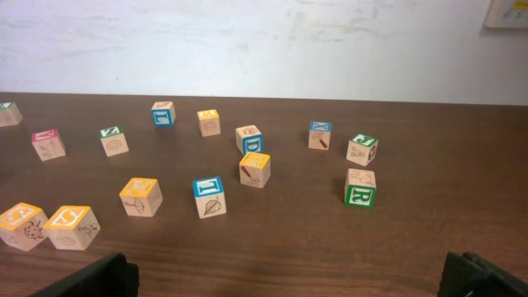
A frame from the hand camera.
Give your best guess for how wide the blue-faced cube near (162, 110) is. Measure in centimeters. 3.7 centimetres
Depth-wise, the blue-faced cube near (162, 110) or the block near (17, 225): which comes first? the block
The block near (17, 225) from the blue-faced cube near (162, 110), distance, in centimeters? 26.7 centimetres
